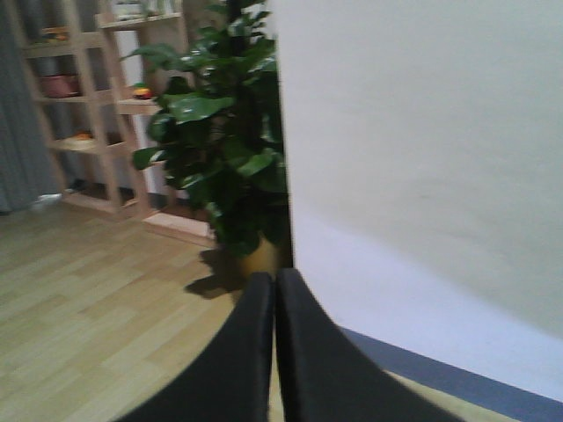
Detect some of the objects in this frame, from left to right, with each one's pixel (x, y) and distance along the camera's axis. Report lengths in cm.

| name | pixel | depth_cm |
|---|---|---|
| wooden shelf | [130, 25] | 245.4 |
| wooden shelf | [175, 221] | 267.3 |
| green potted plant | [217, 134] | 174.9 |

